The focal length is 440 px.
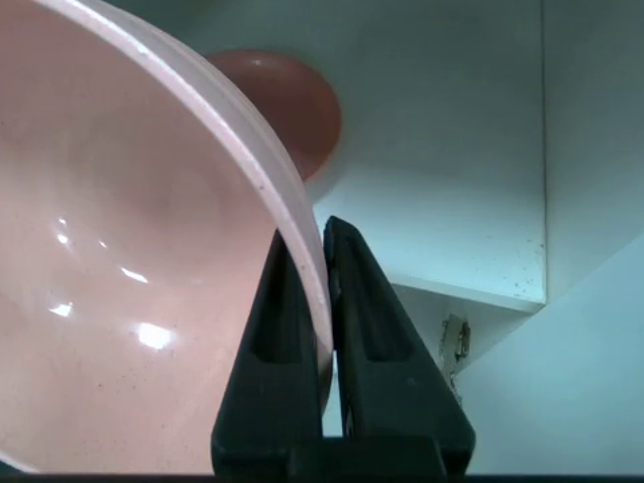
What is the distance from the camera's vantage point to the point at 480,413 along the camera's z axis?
350mm

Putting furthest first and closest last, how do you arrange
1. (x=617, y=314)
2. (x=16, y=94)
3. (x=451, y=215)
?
(x=451, y=215) → (x=617, y=314) → (x=16, y=94)

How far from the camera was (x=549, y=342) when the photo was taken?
0.262 meters

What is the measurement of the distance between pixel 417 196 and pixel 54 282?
8.48 inches

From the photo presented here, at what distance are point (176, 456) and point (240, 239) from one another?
71 millimetres

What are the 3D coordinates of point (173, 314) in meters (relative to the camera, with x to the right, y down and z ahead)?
(-0.053, 0.026, 0.151)

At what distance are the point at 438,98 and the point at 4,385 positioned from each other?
306mm

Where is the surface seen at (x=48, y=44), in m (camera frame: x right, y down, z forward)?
(-0.070, -0.051, 0.106)

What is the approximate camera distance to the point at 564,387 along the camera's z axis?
243mm

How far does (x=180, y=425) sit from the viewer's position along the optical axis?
137 millimetres

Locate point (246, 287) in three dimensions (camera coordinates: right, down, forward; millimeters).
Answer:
(-24, 15, 139)

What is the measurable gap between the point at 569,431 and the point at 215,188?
22.4cm

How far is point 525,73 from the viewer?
1.079 ft

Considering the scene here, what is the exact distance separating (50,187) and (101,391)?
0.238 feet

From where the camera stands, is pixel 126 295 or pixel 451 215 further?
pixel 451 215

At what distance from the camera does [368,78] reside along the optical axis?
33.3cm

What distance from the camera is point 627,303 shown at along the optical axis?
20.0 cm

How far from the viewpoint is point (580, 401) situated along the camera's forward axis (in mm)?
228

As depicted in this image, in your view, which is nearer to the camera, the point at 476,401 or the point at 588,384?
the point at 588,384

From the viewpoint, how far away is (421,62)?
1.109ft

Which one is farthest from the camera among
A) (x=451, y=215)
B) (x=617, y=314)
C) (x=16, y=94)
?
(x=451, y=215)

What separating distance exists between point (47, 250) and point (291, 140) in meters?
0.188

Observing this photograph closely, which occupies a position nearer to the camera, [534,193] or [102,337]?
[102,337]
